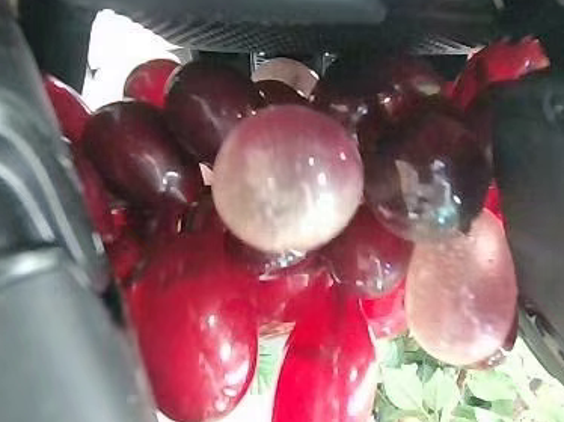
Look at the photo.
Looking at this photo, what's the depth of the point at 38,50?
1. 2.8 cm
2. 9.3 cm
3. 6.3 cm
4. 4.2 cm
2

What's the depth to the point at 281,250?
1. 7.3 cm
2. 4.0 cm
1

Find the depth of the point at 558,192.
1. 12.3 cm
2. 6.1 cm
2

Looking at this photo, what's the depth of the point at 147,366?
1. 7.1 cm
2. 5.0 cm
1

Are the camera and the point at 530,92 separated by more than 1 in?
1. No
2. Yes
2

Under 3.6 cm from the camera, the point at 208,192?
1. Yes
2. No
2

